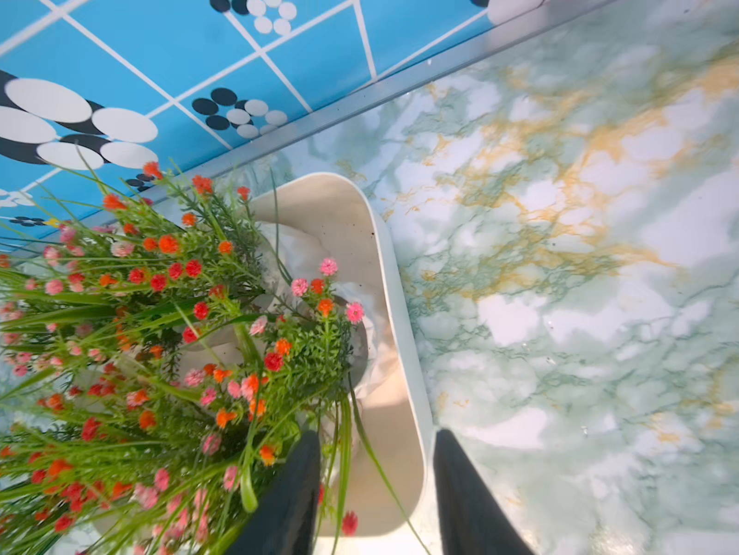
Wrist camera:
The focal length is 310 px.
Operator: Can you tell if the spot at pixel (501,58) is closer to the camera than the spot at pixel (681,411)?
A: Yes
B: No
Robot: B
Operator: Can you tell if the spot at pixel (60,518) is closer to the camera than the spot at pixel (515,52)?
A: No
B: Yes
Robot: B
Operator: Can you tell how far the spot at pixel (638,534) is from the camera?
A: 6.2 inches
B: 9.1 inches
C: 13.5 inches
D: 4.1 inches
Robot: B
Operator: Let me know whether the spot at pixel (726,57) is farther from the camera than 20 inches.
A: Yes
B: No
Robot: B
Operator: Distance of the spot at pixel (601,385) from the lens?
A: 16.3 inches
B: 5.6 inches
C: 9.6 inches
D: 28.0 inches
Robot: C
